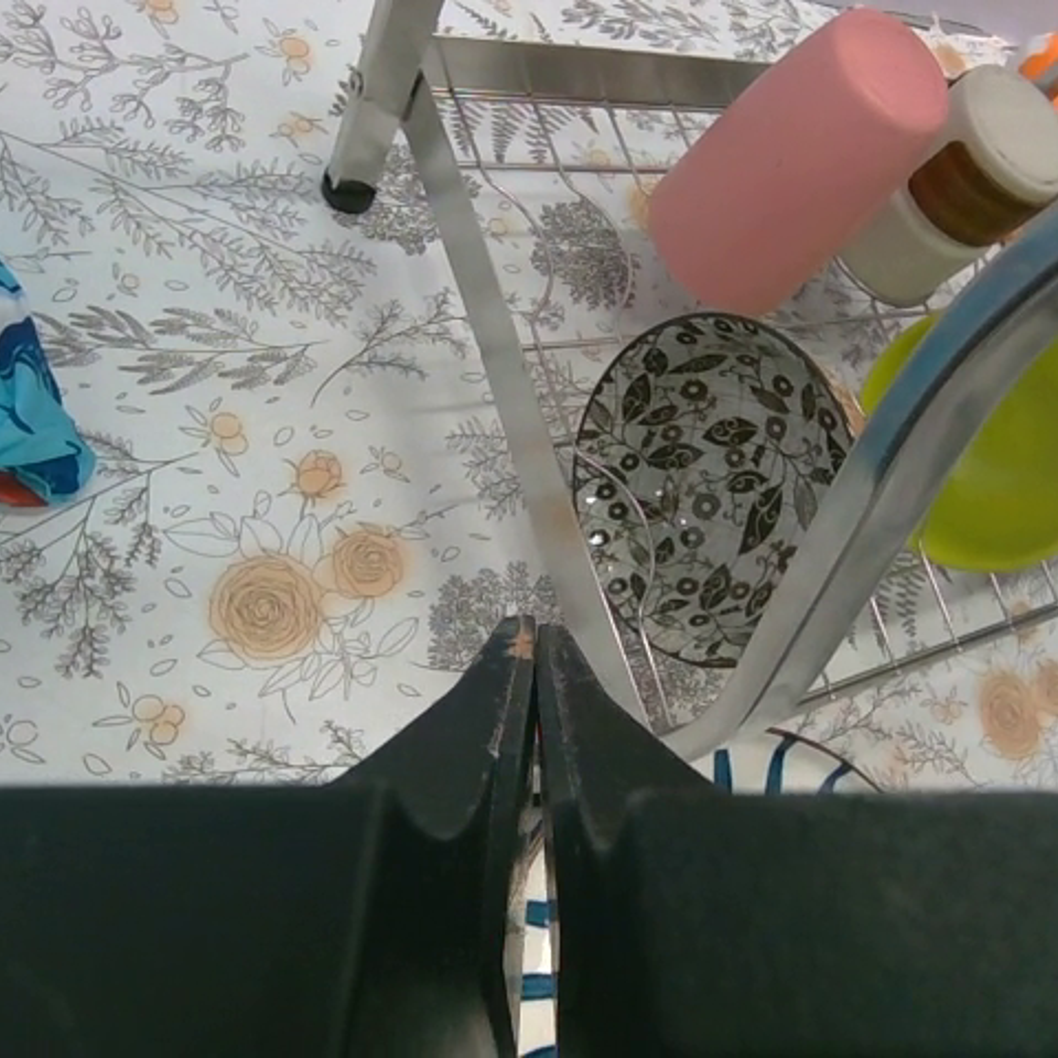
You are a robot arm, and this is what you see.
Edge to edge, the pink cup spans 0.069 m.
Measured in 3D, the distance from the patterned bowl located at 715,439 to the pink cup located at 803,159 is 0.106 m.
